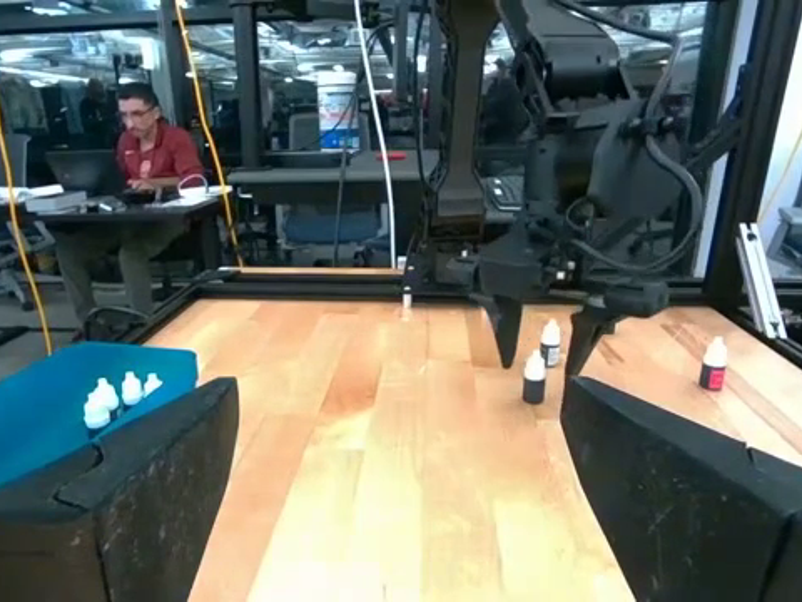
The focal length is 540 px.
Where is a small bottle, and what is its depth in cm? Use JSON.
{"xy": [714, 362], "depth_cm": 49.7}
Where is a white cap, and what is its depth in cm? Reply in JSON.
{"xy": [537, 365], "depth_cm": 49.3}
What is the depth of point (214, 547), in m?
0.330
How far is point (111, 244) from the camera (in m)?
2.134
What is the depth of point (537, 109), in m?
0.421
